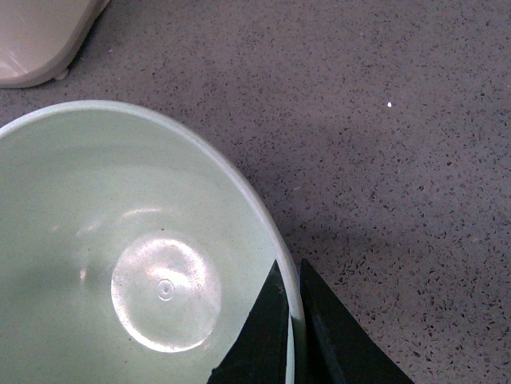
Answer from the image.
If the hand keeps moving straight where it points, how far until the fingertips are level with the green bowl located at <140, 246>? Along the tool axis, the green bowl located at <140, 246> sits beyond the tool tip by 4.1 centimetres.
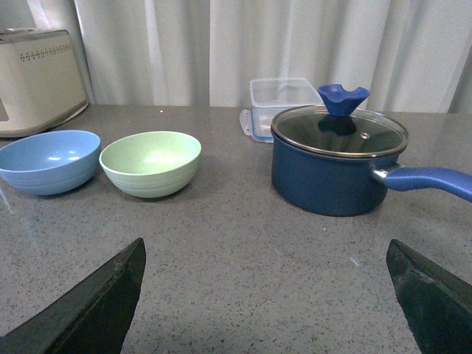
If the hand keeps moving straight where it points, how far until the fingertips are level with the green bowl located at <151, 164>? Along the tool axis, the green bowl located at <151, 164> sits beyond the tool tip by 31.9 centimetres.
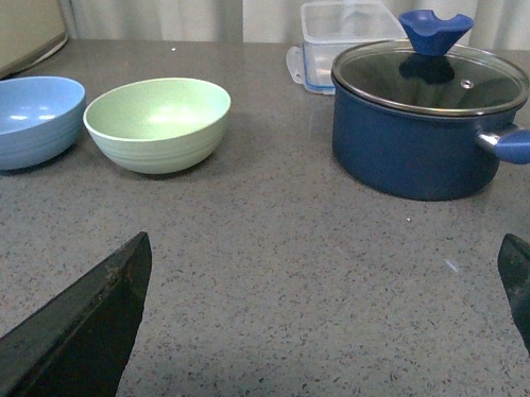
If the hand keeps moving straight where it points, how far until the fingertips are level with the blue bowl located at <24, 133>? Along the tool axis, the blue bowl located at <24, 133> sits beyond the tool tip by 24.1 centimetres.
